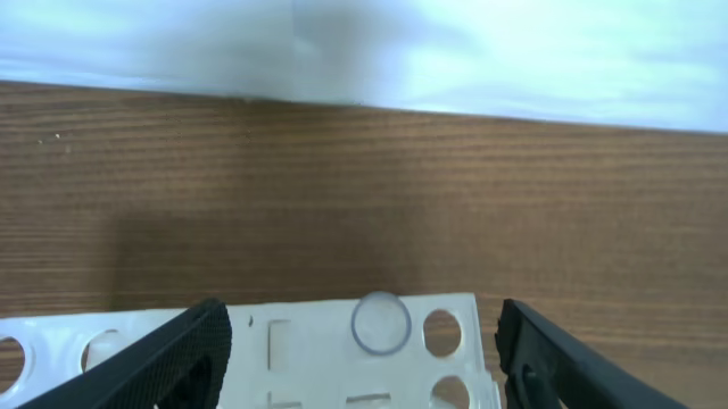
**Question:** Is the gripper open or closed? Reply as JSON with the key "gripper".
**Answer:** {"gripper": "open"}

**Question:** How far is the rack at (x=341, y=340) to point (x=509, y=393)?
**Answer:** Just about 6.4 centimetres.

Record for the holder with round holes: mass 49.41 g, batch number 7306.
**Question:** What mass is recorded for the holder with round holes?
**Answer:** 49.41 g

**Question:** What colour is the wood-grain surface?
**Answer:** Dark brown.

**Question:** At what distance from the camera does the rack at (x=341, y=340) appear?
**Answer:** Around 13.4 centimetres.

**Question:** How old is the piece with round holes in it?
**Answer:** Can't tell from the photo.

